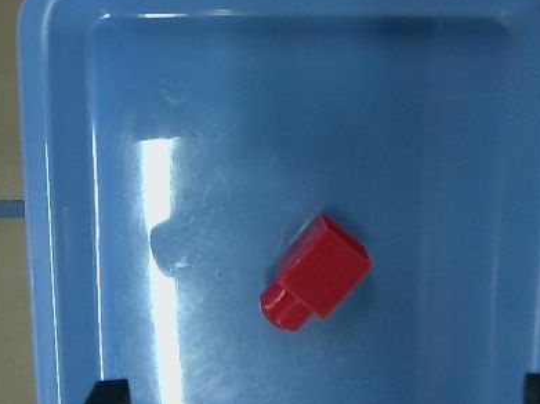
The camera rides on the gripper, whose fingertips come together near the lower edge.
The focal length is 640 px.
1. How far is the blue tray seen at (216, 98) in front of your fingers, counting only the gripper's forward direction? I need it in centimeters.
~18 centimeters
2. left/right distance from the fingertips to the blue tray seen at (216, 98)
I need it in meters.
left 0.04 meters
